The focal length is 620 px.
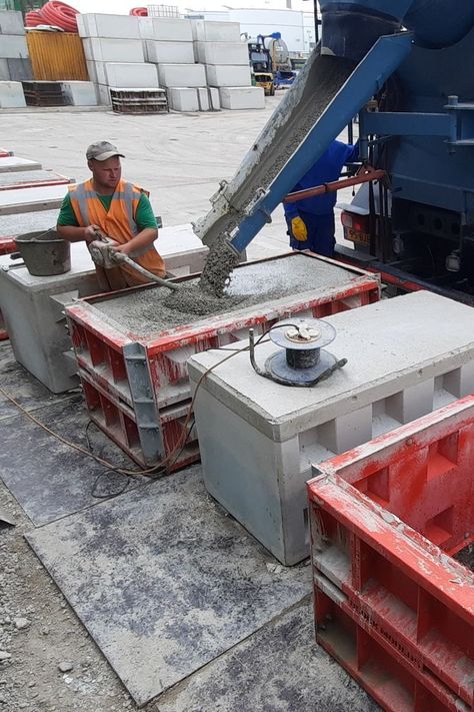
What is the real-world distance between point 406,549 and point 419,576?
0.33 feet

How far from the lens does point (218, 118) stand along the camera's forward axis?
23781 mm

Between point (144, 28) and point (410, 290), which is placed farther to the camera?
point (144, 28)

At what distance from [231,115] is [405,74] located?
2136 cm

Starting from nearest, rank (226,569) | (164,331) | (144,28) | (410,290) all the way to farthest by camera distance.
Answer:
1. (226,569)
2. (164,331)
3. (410,290)
4. (144,28)

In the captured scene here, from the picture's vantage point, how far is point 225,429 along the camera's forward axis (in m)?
2.81

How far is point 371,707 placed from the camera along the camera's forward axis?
2143mm

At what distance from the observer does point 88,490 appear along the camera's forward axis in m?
3.45

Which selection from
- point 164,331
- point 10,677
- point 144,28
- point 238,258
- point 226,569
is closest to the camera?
point 10,677

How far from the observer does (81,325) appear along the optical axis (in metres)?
3.79

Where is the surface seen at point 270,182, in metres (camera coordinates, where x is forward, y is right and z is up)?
(4.14, 0.22, 1.15)

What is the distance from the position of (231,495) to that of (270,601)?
0.57m

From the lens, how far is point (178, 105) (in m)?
25.5

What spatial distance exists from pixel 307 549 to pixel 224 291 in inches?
72.0

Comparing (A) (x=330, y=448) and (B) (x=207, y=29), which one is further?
(B) (x=207, y=29)

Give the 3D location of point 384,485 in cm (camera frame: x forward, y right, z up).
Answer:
(231, 55, -48)

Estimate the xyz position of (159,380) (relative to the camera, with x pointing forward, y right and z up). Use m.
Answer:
(3.26, -0.41, -0.13)

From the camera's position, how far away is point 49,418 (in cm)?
423

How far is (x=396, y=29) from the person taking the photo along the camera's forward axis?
153 inches

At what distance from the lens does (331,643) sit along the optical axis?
89.7 inches

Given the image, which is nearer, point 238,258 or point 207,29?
point 238,258

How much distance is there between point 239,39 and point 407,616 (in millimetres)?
28488

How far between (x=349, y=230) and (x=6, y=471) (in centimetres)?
359
